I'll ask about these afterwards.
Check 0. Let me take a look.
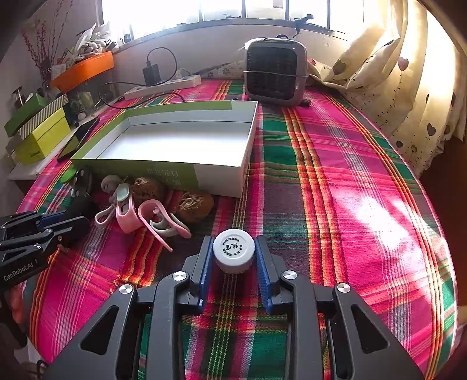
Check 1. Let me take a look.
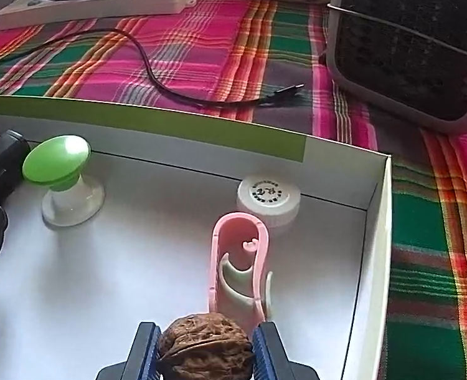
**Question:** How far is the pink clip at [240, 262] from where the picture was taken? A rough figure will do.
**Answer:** 6 in

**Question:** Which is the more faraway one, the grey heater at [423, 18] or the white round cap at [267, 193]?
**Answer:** The grey heater

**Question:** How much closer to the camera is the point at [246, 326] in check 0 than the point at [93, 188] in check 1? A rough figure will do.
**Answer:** 4 in

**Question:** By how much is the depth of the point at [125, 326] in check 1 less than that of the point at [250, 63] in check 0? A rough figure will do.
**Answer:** 5 in

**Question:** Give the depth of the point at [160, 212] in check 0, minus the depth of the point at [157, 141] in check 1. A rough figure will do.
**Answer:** -2 in

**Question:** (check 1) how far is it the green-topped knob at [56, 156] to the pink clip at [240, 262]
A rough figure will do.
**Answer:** 4 in

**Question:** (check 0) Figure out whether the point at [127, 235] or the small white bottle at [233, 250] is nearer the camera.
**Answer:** The small white bottle at [233, 250]

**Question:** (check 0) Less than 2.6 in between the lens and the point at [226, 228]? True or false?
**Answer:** False

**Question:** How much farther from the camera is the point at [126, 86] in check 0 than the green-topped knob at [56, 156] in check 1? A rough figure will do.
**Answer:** 15 in

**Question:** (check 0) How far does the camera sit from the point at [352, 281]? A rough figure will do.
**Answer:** 4 in

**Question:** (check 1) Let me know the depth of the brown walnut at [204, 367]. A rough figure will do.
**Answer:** 4 in

